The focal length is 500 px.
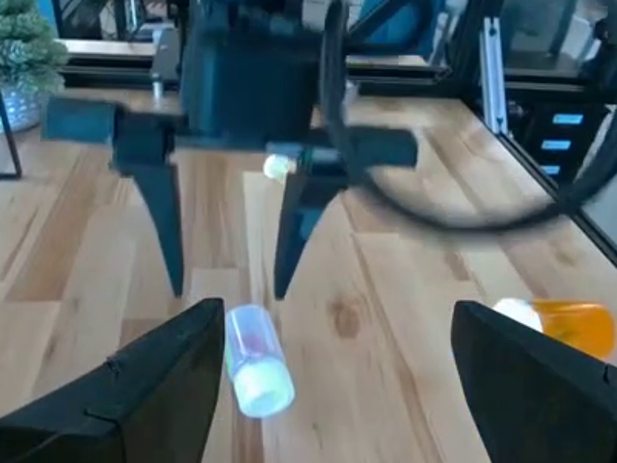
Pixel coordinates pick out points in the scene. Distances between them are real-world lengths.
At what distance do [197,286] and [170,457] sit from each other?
0.303 metres

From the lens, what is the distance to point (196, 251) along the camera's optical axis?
40.0 cm

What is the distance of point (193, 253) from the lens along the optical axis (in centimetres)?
39.8

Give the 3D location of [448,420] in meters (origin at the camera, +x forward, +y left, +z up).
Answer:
(0.300, -0.084, -0.114)

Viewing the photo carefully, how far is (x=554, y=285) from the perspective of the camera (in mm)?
409

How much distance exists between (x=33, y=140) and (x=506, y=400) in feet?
1.803

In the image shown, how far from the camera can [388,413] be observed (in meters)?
0.300

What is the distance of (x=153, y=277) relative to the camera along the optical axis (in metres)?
0.371

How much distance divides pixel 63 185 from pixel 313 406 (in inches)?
12.37

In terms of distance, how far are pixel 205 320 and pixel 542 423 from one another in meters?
0.058

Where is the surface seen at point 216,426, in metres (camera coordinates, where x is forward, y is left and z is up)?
(0.282, 0.053, -0.112)

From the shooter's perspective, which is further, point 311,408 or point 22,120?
point 22,120

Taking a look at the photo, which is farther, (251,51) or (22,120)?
(22,120)

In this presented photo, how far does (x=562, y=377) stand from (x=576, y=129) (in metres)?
0.797

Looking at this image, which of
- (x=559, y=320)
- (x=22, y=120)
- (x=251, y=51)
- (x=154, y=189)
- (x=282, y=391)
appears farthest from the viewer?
(x=22, y=120)

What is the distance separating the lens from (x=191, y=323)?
90 mm

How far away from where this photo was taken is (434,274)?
40.5 centimetres

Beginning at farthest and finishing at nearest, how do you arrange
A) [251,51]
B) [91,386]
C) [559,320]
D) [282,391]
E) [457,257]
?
[457,257] → [559,320] → [282,391] → [251,51] → [91,386]

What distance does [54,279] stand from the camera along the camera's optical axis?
36.1 centimetres

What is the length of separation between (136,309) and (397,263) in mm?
206

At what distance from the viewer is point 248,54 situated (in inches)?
8.38

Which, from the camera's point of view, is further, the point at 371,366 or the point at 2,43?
the point at 2,43

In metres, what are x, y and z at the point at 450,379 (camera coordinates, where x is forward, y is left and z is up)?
(0.325, -0.092, -0.097)
